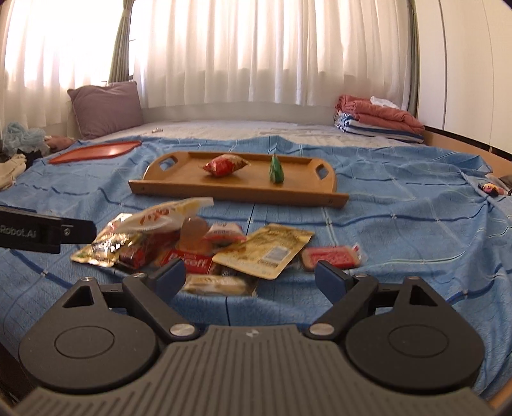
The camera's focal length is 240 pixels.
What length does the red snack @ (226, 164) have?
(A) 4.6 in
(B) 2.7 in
B
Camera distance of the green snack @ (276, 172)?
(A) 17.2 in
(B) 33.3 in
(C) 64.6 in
A
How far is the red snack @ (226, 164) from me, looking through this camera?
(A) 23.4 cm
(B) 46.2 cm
B
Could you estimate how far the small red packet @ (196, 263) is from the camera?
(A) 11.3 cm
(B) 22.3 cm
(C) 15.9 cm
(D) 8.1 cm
B
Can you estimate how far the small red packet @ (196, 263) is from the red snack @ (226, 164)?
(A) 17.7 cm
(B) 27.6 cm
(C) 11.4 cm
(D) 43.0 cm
B
